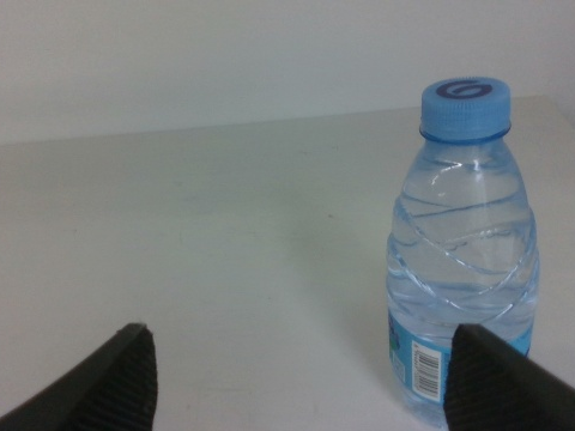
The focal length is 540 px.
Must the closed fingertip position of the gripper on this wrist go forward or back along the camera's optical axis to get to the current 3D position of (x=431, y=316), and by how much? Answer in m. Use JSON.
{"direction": "forward", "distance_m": 0.105}

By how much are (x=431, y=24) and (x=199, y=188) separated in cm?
29.6

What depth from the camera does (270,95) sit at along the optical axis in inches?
24.35

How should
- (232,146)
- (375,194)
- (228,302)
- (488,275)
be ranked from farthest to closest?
(232,146) → (375,194) → (228,302) → (488,275)

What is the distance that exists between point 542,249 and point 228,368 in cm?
22.7

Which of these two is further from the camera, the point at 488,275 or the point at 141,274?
the point at 141,274

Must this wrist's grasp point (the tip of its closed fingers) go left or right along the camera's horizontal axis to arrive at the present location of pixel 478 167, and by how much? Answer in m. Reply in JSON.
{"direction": "right", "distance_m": 0.065}

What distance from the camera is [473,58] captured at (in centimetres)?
58.6

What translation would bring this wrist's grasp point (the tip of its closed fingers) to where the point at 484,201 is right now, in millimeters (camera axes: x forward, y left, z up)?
(80, -68, 36)

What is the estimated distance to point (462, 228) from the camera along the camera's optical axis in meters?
0.203

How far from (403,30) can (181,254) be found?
339mm

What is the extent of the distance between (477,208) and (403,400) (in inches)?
5.11

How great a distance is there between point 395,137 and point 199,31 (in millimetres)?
239

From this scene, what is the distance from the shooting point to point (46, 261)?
437 mm

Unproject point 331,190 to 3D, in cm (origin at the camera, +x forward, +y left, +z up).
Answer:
(47.9, -3.9, 2.2)

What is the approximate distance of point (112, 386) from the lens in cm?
8.9

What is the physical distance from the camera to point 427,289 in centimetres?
22.0

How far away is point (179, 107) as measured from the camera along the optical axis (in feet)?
2.079

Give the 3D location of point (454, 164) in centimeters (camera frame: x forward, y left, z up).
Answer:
(19.8, -6.0, 1.8)

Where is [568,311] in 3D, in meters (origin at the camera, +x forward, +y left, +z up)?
(0.324, -0.165, -0.057)

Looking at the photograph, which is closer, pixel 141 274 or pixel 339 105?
pixel 141 274

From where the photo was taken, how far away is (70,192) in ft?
1.766

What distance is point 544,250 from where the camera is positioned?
0.376 m

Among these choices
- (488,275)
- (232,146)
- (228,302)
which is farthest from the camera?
(232,146)

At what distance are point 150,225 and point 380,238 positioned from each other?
0.196 metres

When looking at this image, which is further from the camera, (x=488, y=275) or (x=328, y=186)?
(x=328, y=186)

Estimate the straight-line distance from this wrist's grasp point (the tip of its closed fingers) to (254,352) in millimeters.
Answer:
215
